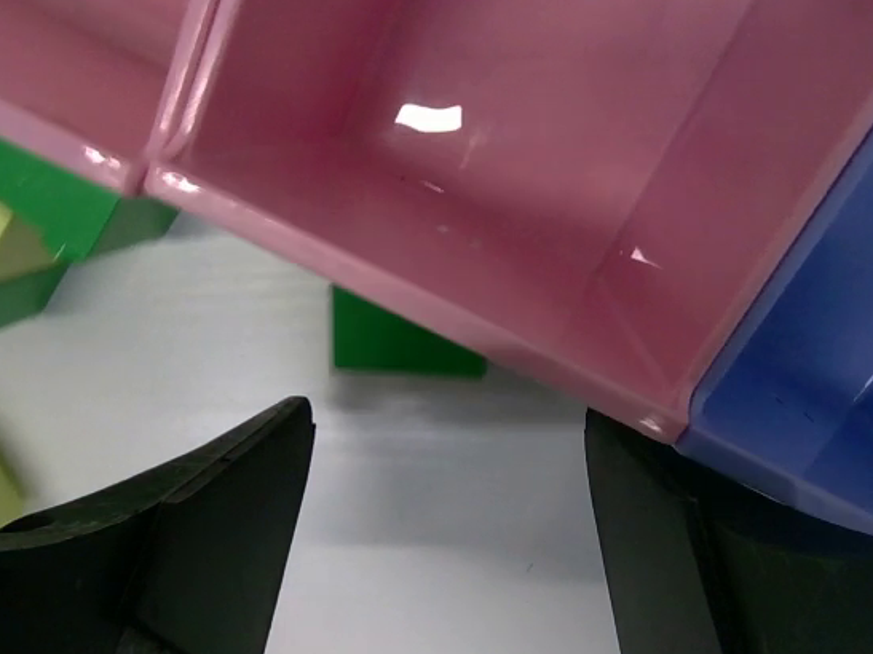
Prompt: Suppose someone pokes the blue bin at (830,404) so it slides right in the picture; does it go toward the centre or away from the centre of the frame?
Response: away from the centre

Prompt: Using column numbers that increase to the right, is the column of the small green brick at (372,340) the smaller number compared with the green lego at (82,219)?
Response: no

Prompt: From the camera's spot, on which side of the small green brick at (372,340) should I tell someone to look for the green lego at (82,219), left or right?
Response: left

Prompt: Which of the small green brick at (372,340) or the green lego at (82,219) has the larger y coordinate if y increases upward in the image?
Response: the green lego

